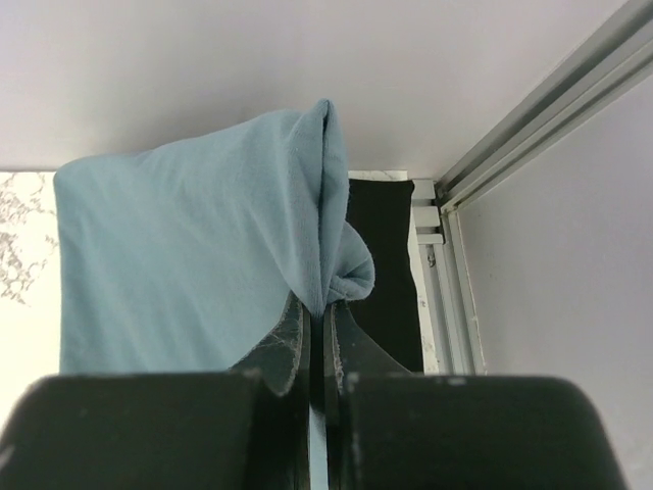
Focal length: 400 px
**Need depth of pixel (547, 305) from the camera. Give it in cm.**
31.0 cm

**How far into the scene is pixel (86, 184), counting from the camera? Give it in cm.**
25.8 cm

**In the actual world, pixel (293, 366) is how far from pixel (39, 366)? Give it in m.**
0.297 m

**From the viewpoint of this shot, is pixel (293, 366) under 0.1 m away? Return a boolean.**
True

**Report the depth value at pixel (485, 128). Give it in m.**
0.330 m

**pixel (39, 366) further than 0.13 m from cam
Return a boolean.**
True

